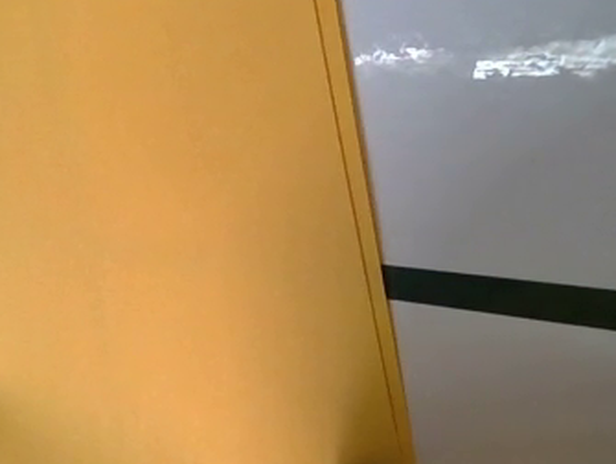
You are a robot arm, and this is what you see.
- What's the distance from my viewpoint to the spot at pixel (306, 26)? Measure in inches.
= 3.0
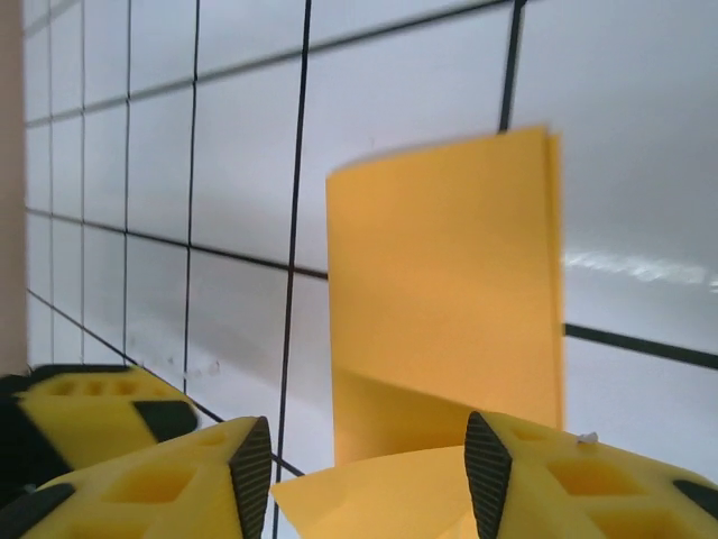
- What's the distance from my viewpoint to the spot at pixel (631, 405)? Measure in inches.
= 4.8
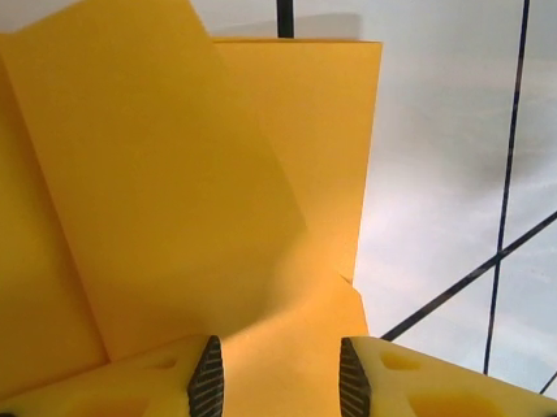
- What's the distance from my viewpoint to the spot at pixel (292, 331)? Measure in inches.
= 4.2
